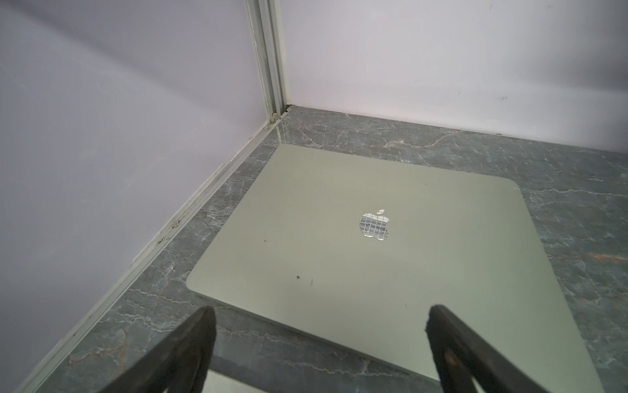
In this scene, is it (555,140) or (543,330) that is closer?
(543,330)

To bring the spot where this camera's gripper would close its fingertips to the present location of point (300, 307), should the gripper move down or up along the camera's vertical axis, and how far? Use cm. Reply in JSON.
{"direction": "down", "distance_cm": 3.6}

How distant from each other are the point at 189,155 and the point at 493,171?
0.418 m

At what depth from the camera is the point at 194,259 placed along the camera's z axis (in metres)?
0.223

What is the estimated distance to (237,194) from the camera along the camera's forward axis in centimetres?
28.3

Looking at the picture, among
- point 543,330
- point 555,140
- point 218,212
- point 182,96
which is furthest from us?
point 555,140

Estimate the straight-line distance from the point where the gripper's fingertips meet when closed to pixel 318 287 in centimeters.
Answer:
9.7

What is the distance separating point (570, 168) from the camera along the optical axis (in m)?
0.293

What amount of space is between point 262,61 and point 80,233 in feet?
1.169

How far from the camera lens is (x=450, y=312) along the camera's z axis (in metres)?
0.087

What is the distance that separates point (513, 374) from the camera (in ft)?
0.197

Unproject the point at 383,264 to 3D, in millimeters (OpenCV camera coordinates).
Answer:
(62, 60, 199)

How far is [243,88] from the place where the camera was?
386mm

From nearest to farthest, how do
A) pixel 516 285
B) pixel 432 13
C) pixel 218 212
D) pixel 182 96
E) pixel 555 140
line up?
pixel 516 285 → pixel 218 212 → pixel 182 96 → pixel 432 13 → pixel 555 140

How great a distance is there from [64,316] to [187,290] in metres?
0.118

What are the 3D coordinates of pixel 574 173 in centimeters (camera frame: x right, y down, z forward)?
(33.8, -2.4, 28.5)

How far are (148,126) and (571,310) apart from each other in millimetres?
438

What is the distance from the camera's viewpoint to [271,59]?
1.356ft

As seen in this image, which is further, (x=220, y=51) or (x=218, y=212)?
(x=220, y=51)

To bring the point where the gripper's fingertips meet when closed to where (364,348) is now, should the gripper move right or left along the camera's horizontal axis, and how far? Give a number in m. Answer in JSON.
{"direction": "right", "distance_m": 0.036}

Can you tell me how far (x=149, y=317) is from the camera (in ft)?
0.615

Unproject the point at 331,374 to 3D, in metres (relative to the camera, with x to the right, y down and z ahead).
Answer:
(0.012, 0.121, 0.157)

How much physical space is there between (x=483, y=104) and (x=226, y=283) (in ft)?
1.468

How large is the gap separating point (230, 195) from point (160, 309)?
134 millimetres

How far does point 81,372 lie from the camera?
6.50 inches

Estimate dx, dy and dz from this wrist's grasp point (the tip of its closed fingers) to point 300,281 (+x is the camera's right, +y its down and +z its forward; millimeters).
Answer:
(-13, 22, 98)

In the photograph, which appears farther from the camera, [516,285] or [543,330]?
[516,285]
